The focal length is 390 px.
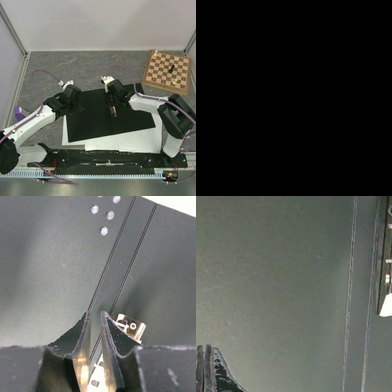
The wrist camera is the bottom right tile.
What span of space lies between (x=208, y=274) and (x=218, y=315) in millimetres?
28

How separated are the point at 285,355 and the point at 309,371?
0.084 ft

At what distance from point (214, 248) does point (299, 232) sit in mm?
58

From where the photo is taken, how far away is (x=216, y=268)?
0.240 meters

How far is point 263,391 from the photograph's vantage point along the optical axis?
28.0 cm

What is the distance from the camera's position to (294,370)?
28.9cm

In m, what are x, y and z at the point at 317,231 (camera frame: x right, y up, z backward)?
(0.014, 0.041, -0.269)

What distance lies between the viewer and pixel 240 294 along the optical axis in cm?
25.2

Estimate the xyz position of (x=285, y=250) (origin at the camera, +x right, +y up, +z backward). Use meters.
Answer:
(-0.007, 0.028, -0.261)

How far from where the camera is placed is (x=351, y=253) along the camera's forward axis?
286mm

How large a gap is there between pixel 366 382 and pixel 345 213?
0.440 ft

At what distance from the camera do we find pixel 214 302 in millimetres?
245

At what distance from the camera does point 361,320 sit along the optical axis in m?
0.306

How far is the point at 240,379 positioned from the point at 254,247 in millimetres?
91

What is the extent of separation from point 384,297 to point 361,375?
64 mm

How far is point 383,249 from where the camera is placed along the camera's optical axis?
299mm

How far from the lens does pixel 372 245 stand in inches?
11.56

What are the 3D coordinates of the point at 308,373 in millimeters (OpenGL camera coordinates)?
(9, -58, -295)

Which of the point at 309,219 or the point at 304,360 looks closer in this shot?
the point at 309,219
